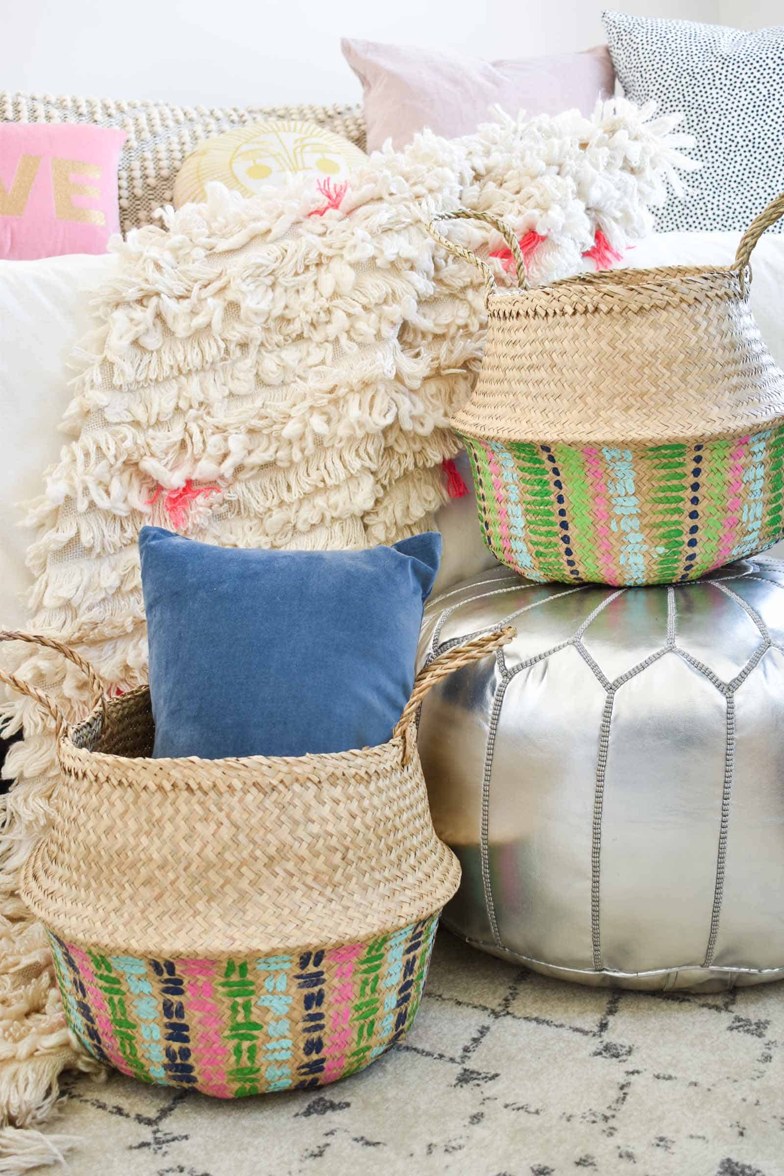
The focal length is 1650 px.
| the basket handle @ (444, 672) to the blush pink pillow @ (468, 87) dist | 1.4 m |
| the blush pink pillow @ (468, 87) compared to the blue velvet pillow @ (280, 645), nearer | the blue velvet pillow |
